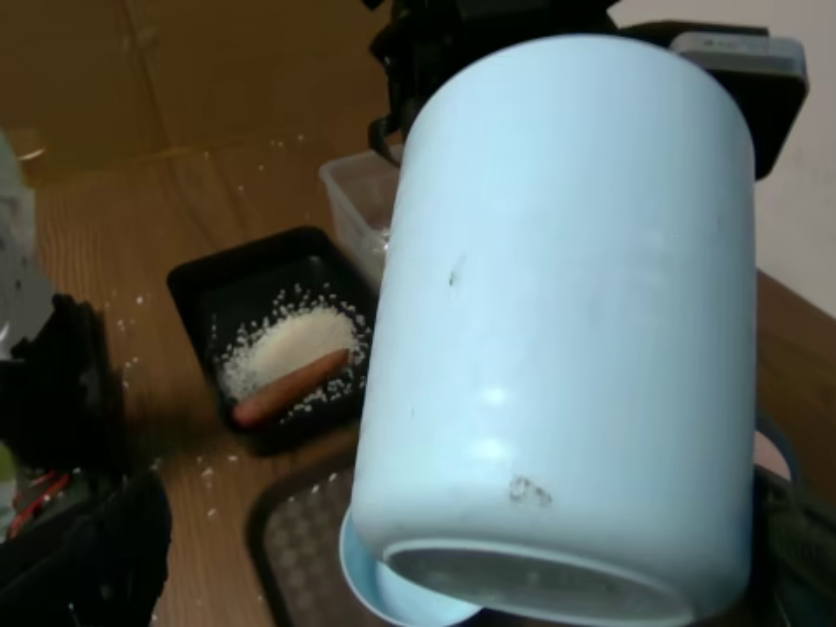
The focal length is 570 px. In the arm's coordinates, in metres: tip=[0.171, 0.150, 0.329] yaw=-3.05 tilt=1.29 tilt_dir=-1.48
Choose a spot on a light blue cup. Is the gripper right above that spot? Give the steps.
Light blue cup: at (401, 601)
Where the gripper would land: (432, 518)
Error right in the image ≈ -0.030 m
Error up in the image ≈ 0.121 m (measured parallel to the ground, though from here the point appears below the landing spot)
Image right, in the arm's axes = (cos(yaw), sin(yaw)) = (cos(-3.05), sin(-3.05)) = (-0.996, -0.091)
Image up, in the arm's axes = (-sin(yaw), cos(yaw)) = (0.091, -0.996)
Move = error right × image right + error up × image up = -0.030 × (-0.996, -0.091) + 0.121 × (0.091, -0.996) = (0.041, -0.118) m
New position = tip + move = (0.171, 0.150) + (0.041, -0.118) = (0.212, 0.032) m
Distance to move = √(0.041² + (-0.118)²) = 0.125 m
Lined up (within 0.02 m)? 0.125 ≥ 0.02, so no
